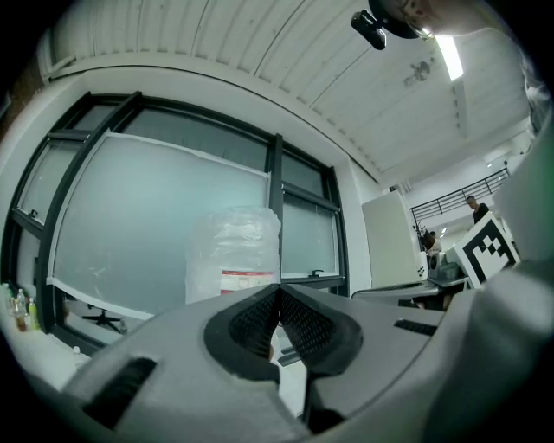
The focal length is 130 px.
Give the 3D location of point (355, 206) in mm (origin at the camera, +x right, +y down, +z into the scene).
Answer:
(879, -174, 1350)

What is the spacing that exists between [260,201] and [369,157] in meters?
2.052

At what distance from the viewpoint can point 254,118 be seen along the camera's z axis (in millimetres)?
1118

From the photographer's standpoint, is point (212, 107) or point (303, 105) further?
point (303, 105)

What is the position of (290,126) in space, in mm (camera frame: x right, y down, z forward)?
(137, -1010, 1208)

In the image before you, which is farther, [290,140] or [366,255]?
[290,140]

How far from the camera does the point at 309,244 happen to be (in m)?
1.191

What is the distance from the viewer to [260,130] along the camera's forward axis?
1235 mm

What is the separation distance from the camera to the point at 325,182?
69.06 inches

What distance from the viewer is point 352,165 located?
155.7 cm

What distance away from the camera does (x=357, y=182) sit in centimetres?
143.9

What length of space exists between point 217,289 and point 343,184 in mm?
1745

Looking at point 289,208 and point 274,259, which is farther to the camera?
point 289,208

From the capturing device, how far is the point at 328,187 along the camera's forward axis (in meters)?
1.719

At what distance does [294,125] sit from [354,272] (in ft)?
5.463

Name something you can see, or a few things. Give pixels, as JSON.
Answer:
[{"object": "bottle", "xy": [33, 315]}]

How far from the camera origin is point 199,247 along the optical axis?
263mm

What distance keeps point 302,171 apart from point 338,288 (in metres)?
1.434
